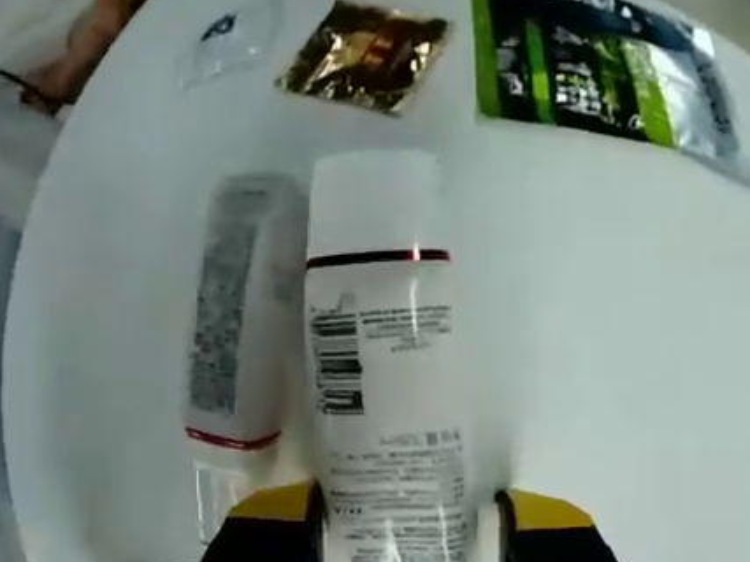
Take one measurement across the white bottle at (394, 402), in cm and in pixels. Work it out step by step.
Physical size ≈ 4.3 cm
Edge pixels: (311, 411), (467, 395)
Size in the image = √((467 - 311)² + (411 - 395)²) = 157 px
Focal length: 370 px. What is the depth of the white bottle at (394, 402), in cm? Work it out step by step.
Depth = focal length × physical size / size in the image = 370 × 4.3 / 157 = 10.1 cm
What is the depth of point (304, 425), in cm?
12.2
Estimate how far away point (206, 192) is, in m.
0.131
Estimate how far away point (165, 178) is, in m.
0.132
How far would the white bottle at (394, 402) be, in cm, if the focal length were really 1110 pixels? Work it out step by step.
Depth = focal length × physical size / size in the image = 1110 × 4.3 / 157 = 30.4 cm
